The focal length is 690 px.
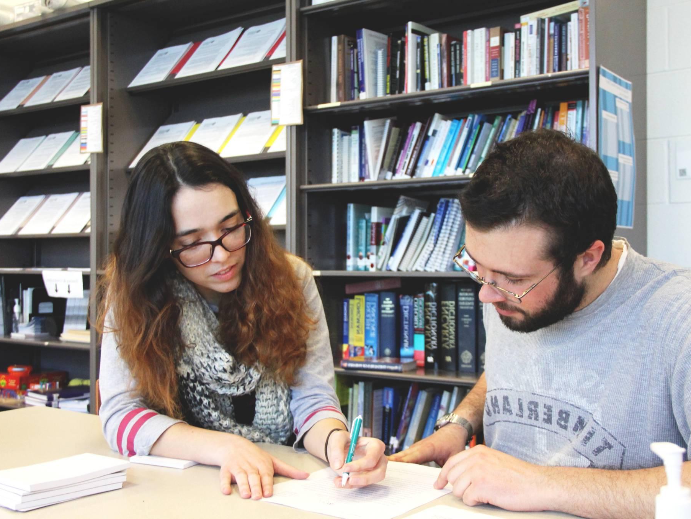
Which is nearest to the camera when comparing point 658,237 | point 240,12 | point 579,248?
point 579,248

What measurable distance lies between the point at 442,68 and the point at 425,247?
2.15ft

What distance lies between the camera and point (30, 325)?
12.0 ft

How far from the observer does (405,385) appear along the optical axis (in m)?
2.71

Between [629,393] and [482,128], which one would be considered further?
[482,128]

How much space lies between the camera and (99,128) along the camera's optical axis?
3.15 m

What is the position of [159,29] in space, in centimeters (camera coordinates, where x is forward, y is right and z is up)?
(343, -93, 115)

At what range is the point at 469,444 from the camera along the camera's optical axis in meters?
1.63

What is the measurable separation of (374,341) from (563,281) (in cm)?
155

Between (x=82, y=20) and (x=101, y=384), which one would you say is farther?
(x=82, y=20)

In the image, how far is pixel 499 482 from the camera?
1033 millimetres

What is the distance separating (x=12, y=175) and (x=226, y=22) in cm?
146

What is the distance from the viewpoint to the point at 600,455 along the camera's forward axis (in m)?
1.16

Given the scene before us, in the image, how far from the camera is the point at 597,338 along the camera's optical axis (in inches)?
47.4

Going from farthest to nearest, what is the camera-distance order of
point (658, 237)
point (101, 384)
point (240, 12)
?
1. point (240, 12)
2. point (658, 237)
3. point (101, 384)

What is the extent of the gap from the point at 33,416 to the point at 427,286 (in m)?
1.41

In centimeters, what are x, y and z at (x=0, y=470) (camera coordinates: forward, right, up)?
(128, -65, -39)

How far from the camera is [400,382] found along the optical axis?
2721 mm

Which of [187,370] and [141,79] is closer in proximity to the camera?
[187,370]

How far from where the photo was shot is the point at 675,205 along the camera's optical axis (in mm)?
2342

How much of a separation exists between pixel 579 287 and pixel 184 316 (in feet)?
2.78

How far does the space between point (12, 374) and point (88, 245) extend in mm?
813

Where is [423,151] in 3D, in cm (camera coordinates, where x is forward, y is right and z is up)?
(259, 29, 41)
